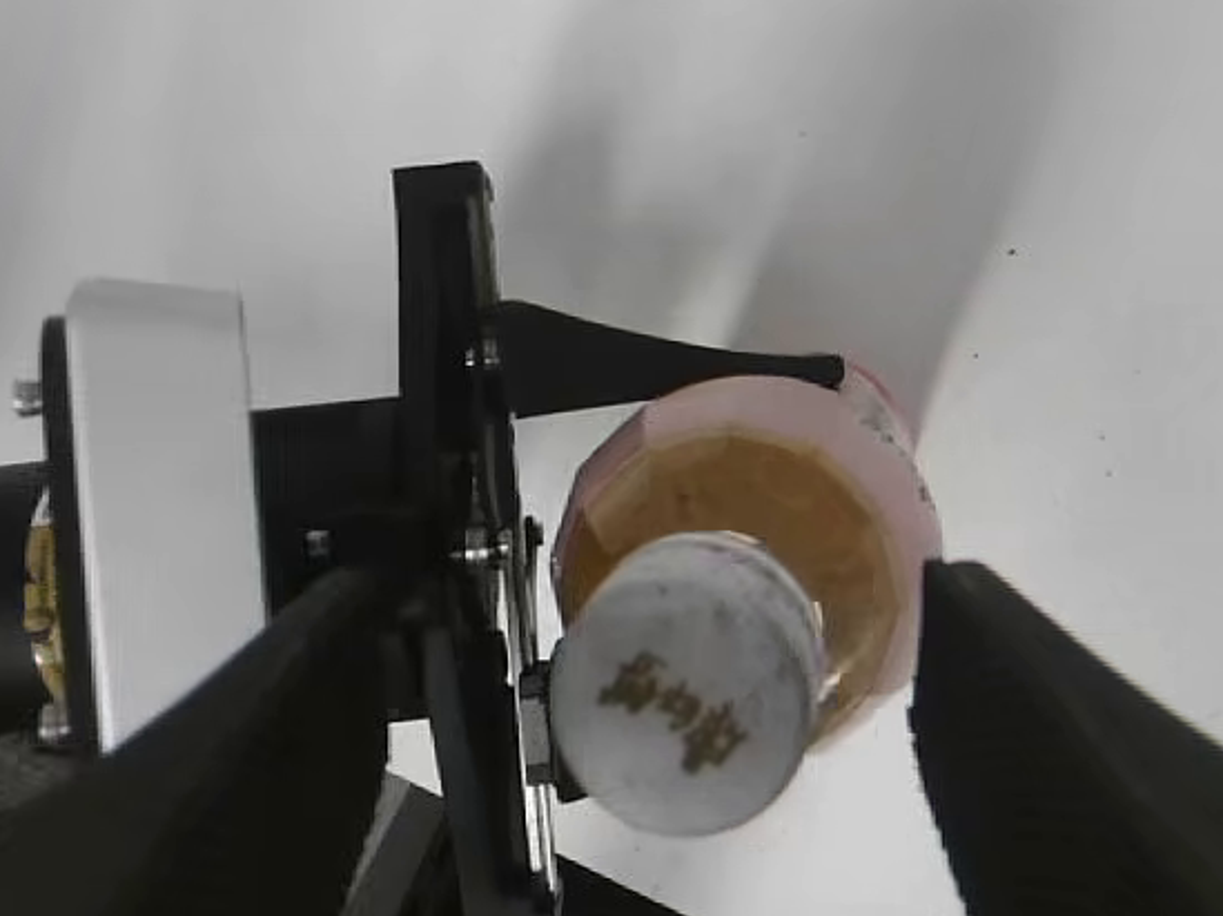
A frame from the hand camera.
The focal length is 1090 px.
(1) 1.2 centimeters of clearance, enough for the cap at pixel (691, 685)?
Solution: No
